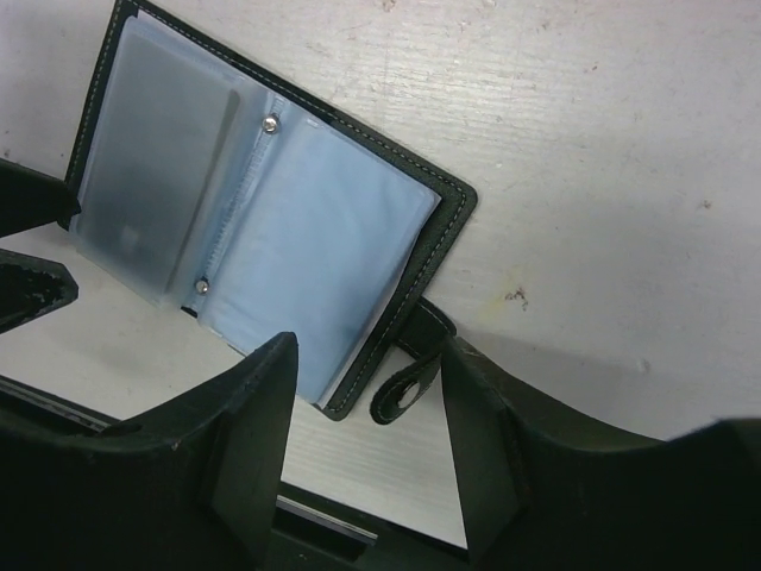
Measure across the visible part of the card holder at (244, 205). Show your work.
Real span ≈ 9.9 cm
Edges: (183, 308), (308, 95)
Span in pixels = sqrt((308 - 183)^2 + (308 - 95)^2) = 247 px
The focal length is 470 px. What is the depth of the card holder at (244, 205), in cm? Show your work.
Depth = focal length * real span / span in pixels = 470 * 9.9 / 247 = 18.8 cm
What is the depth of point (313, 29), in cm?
16.1
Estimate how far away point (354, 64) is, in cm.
15.9
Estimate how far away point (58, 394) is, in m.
0.241
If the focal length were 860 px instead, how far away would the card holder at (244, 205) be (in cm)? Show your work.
Depth = focal length * real span / span in pixels = 860 * 9.9 / 247 = 34.5 cm
